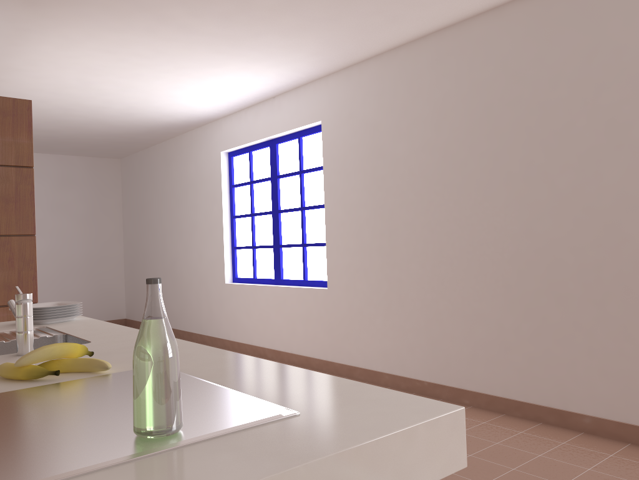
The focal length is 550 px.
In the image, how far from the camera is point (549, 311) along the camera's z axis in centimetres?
318

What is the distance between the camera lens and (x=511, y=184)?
11.0 feet

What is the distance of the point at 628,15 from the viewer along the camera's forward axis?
2.82 metres

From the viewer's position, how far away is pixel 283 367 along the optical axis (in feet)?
4.15

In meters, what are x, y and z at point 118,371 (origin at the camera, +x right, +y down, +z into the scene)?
(-0.47, 0.31, 1.29)

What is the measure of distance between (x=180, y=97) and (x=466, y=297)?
3.20 metres

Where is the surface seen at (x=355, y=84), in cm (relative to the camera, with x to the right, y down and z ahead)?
(28, -123, 438)

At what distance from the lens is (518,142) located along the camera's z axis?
3308mm

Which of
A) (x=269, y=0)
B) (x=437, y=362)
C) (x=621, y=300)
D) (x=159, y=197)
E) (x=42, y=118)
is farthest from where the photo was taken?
(x=159, y=197)

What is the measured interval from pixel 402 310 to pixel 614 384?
1496 millimetres

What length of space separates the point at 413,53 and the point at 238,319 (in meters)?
3.25

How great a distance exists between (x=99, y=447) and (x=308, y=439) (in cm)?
29

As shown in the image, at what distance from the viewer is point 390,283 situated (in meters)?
4.14

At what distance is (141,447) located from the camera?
77cm

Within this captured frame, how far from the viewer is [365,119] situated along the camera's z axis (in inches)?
169

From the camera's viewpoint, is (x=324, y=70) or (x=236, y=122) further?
(x=236, y=122)

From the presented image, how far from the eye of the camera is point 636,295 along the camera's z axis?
111 inches

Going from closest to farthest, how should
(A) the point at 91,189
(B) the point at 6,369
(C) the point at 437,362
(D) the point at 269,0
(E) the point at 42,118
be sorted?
1. (B) the point at 6,369
2. (D) the point at 269,0
3. (C) the point at 437,362
4. (E) the point at 42,118
5. (A) the point at 91,189

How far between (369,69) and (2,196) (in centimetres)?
267

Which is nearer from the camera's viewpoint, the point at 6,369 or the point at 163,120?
the point at 6,369

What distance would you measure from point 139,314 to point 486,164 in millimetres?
5913

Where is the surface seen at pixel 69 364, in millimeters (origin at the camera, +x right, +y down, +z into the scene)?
(-582, 288, 1289)

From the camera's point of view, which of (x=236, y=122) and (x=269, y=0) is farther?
(x=236, y=122)
